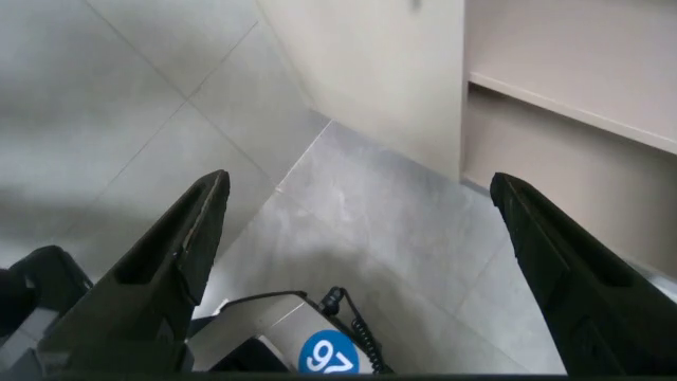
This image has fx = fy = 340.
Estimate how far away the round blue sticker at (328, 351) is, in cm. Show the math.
Actual size: about 9.0 cm
Edges: (300, 351), (357, 351)
Apparent size = 357 - 300 = 57 px
Distance = focal length * actual size / apparent size = 340 * 9.0 / 57 = 53.7 cm
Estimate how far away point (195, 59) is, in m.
0.613
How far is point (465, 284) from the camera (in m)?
0.748
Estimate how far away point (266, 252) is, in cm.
93.6
